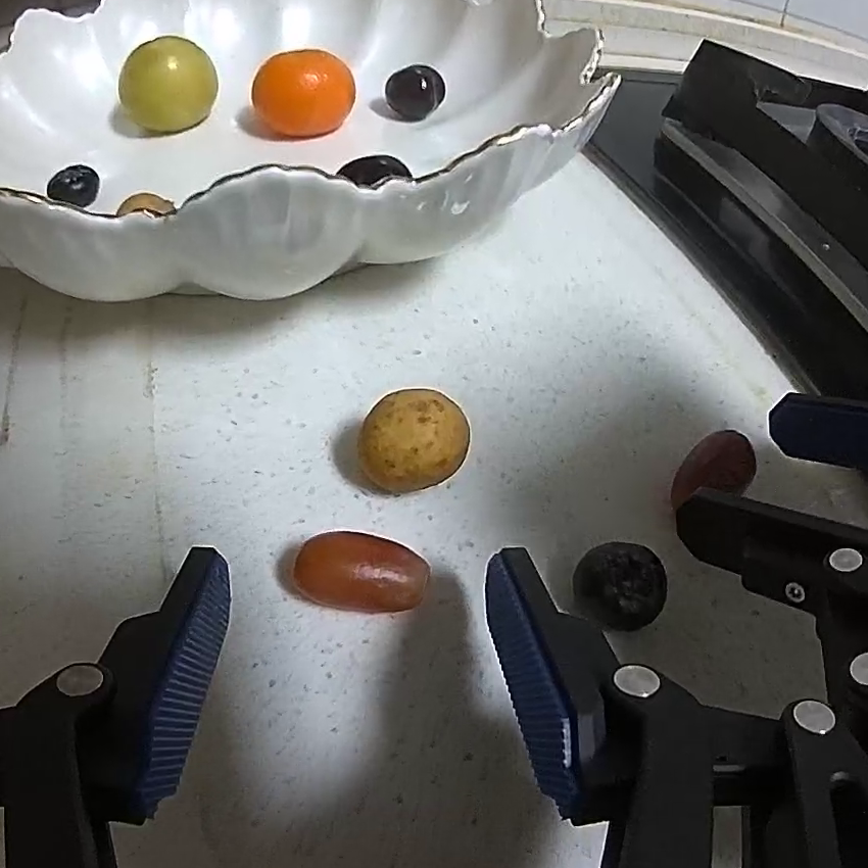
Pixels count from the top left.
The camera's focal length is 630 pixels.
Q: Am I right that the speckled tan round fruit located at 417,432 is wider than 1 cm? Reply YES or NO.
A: YES
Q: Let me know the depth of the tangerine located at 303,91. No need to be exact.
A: 24 cm
